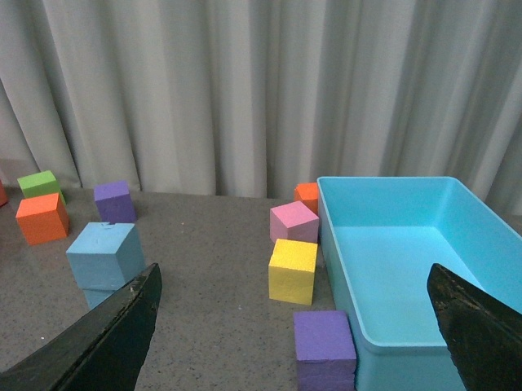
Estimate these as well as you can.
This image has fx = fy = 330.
Input: How far must the jaws travel forward to reach the level of the block seen at (292,261)? A rough figure will do. Reply in plain English.
Output: In the gripper's forward direction, the gap from the tips to the block seen at (292,261) measures 26 cm.
Input: side-to-side offset of the block seen at (292,261) from fingertips
A rough figure will do. Reply in plain English.
Output: The arm's lateral step to align the jaws with the block seen at (292,261) is 3 cm right.
